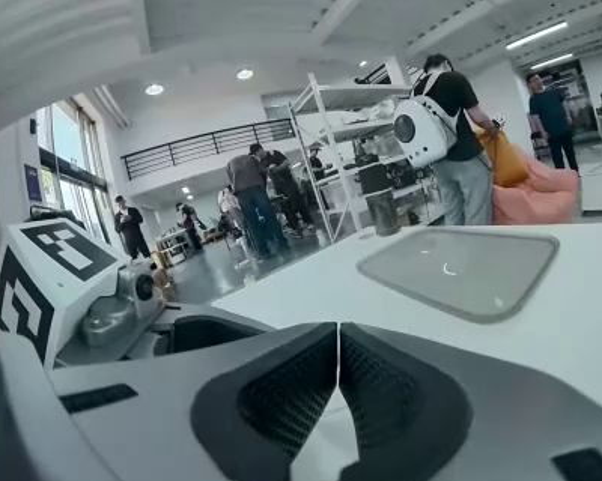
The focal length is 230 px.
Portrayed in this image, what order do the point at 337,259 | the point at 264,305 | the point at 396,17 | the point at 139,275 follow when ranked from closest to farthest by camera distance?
1. the point at 139,275
2. the point at 264,305
3. the point at 337,259
4. the point at 396,17

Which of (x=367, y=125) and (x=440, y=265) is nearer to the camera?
(x=440, y=265)

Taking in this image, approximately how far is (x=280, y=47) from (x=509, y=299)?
122.53 inches

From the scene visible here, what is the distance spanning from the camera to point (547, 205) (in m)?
0.910

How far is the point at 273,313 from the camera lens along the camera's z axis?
19.01 inches

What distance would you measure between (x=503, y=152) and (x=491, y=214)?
547mm

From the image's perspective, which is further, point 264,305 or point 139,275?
point 264,305

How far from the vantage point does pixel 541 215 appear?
35.57 inches

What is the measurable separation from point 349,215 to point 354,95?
1414mm

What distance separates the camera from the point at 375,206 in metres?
0.657

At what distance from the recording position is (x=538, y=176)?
1100 millimetres

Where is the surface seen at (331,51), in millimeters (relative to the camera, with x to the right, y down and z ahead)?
(329, -2559, 2463)

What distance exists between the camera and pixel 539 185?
3.599ft

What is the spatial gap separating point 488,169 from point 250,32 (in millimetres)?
2830

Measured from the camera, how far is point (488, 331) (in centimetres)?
20.4

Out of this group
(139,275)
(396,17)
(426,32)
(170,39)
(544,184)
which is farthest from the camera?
(426,32)

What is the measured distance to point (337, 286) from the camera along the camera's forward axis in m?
0.491

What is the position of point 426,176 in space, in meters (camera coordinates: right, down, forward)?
(1.764, -0.888, 2.808)

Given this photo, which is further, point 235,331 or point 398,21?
point 398,21

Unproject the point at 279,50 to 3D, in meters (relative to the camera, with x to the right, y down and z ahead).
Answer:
(-0.354, -2.264, 2.219)

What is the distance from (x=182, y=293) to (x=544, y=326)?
11.601ft

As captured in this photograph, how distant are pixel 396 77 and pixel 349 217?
260.1 centimetres

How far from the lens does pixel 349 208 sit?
2092mm
